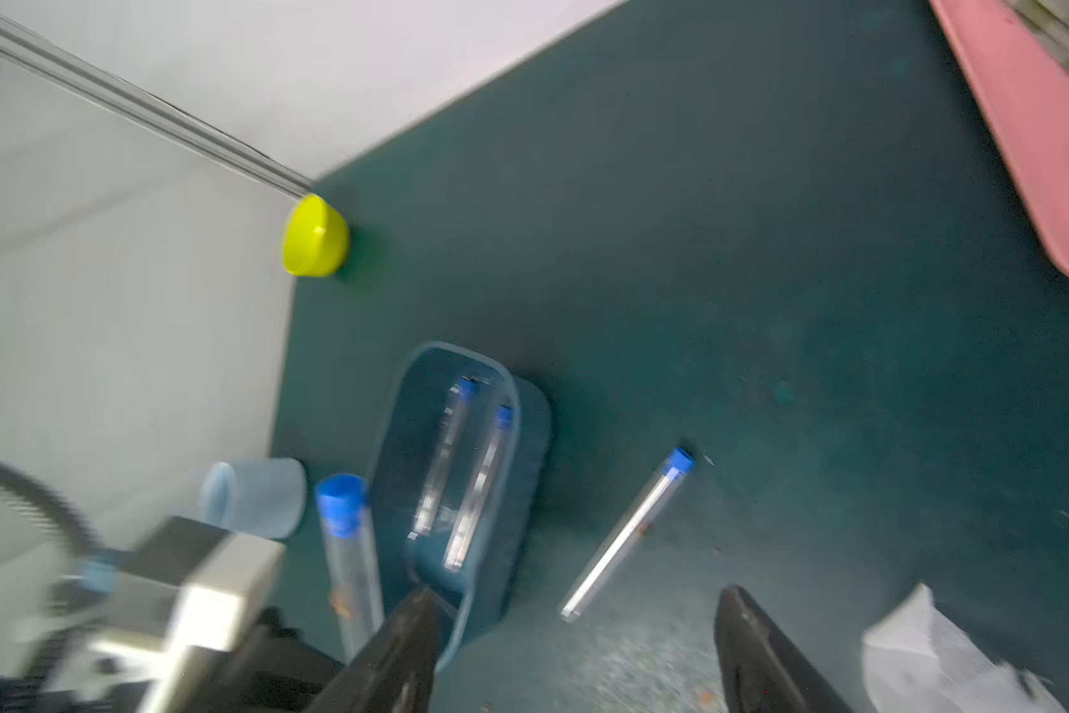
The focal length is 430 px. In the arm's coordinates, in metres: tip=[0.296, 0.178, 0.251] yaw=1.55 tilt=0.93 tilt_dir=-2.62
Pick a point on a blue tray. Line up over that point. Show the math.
Blue tray: at (533, 448)
Spot straight below the gripper: (771, 548)
Gap right in the picture ~ -0.170 m
Gap up in the picture ~ 0.067 m
Picture right, in the arm's axes = (cos(yaw), sin(yaw)) = (cos(1.55), sin(1.55)) = (0.021, 1.000)
Picture up, in the arm's axes = (-sin(yaw), cos(yaw)) = (-1.000, 0.021)
Move = gap right * picture right + gap up * picture up = -0.170 * (0.021, 1.000) + 0.067 * (-1.000, 0.021) = (-0.071, -0.169) m
Target = tip + move = (0.296, 0.178) + (-0.071, -0.169) = (0.225, 0.009) m
Distance to move = sqrt((-0.071)**2 + (-0.169)**2) = 0.183 m
Lined up before the move (within 0.02 m)? 0.183 >= 0.02, so no
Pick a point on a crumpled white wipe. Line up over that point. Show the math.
Crumpled white wipe: at (955, 686)
Spot straight below the gripper: (771, 548)
Gap right in the picture ~ 0.079 m
Gap up in the picture ~ -0.057 m
Picture right, in the arm's axes = (cos(yaw), sin(yaw)) = (cos(1.55), sin(1.55)) = (0.021, 1.000)
Picture up, in the arm's axes = (-sin(yaw), cos(yaw)) = (-1.000, 0.021)
Move = gap right * picture right + gap up * picture up = 0.079 * (0.021, 1.000) + (-0.057) * (-1.000, 0.021) = (0.059, 0.078) m
Target = tip + move = (0.296, 0.178) + (0.059, 0.078) = (0.355, 0.256) m
Distance to move = sqrt(0.059**2 + 0.078**2) = 0.098 m
Lined up before the move (within 0.02 m)? 0.098 >= 0.02, so no
